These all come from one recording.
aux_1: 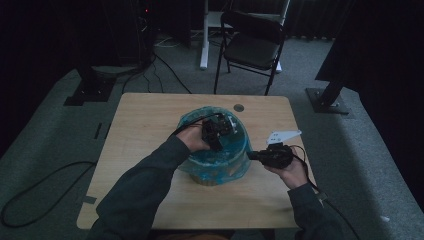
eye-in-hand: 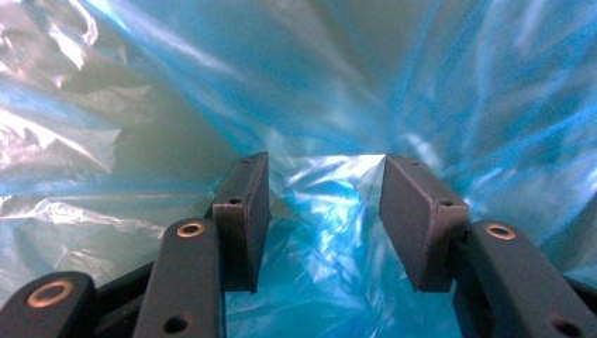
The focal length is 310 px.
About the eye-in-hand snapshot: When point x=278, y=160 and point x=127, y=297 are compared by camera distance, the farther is point x=278, y=160.
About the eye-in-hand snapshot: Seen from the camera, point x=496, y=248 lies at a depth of 2.4 inches.
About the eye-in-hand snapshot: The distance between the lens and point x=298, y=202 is 5.5 inches.
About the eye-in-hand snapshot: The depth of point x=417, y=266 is 3.1 inches.
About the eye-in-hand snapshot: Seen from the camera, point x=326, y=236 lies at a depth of 5.5 inches.
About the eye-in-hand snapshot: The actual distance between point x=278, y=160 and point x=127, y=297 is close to 3.3 inches.
